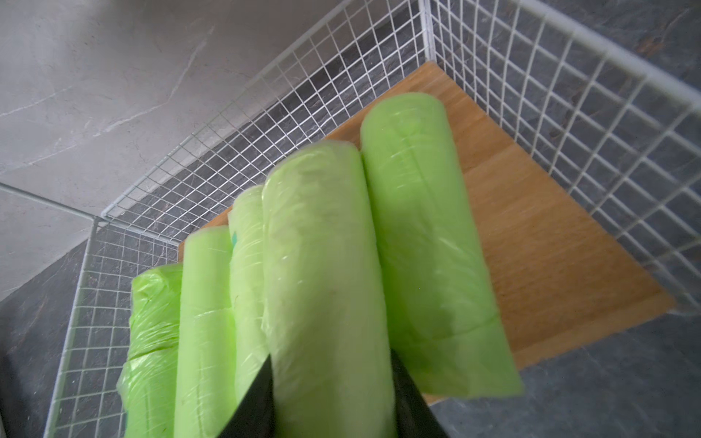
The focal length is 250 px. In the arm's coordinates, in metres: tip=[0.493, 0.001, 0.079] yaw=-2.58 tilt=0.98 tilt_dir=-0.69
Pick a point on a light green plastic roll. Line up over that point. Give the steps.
Light green plastic roll: at (326, 265)
Going straight down, the gripper lands at: (339, 359)
Gap right in the picture: about 0.011 m (measured in the arm's xy plane; from this camera angle, the point appears left of the landing spot)
Gap up in the picture: about 0.025 m
Picture right, in the arm's axes = (cos(yaw), sin(yaw)) = (cos(-2.58), sin(-2.58)) = (-0.846, -0.533)
Picture up, in the arm's axes = (-sin(yaw), cos(yaw)) = (0.533, -0.846)
Move = gap right * picture right + gap up * picture up = 0.011 * (-0.846, -0.533) + 0.025 * (0.533, -0.846) = (0.004, -0.027) m
Goal = tip + move = (0.493, 0.001) + (0.004, -0.027) = (0.497, -0.026) m
Length of the move = sqrt(0.004^2 + (-0.027)^2) = 0.027 m
Already lined up (within 0.02 m)? 0.027 >= 0.02, so no
